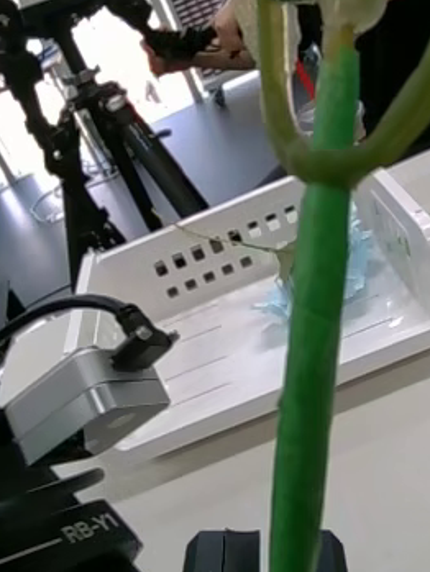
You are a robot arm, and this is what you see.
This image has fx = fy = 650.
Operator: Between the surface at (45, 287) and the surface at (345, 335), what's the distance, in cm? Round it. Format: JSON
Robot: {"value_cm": 245}
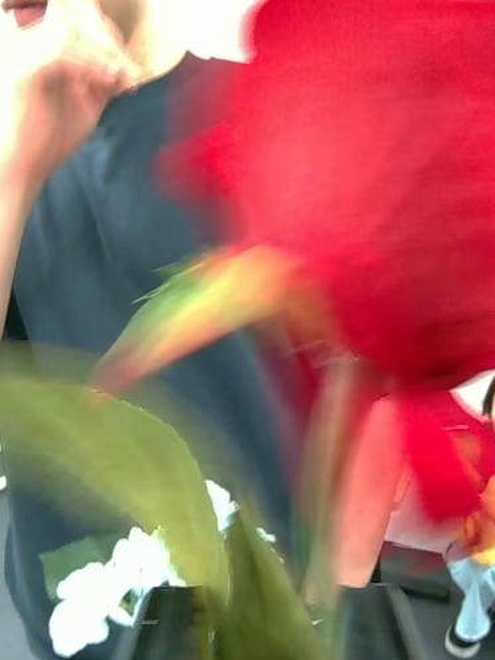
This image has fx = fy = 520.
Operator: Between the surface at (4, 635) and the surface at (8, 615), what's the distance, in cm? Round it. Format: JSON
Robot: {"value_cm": 9}
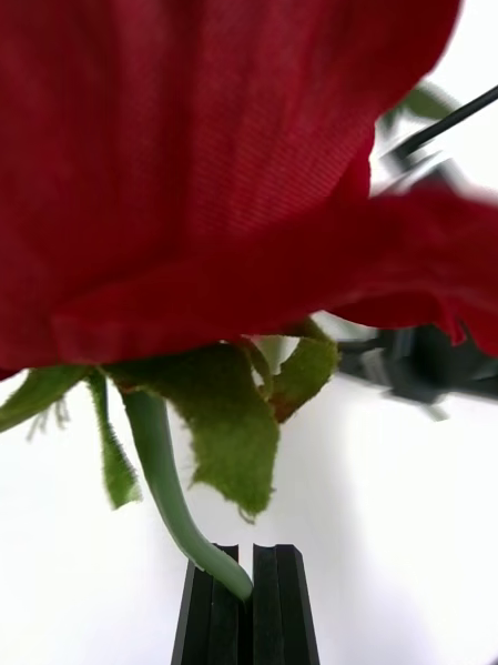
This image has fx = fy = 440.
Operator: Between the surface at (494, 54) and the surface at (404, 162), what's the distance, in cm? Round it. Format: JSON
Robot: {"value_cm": 22}
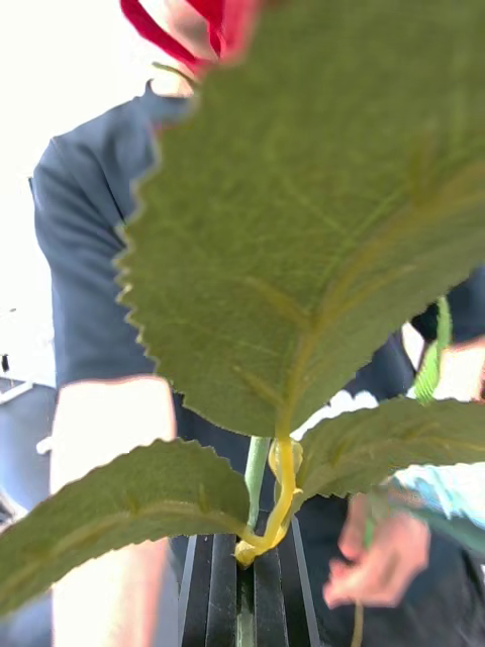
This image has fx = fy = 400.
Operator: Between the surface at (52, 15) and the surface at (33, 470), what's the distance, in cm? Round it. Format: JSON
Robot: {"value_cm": 237}
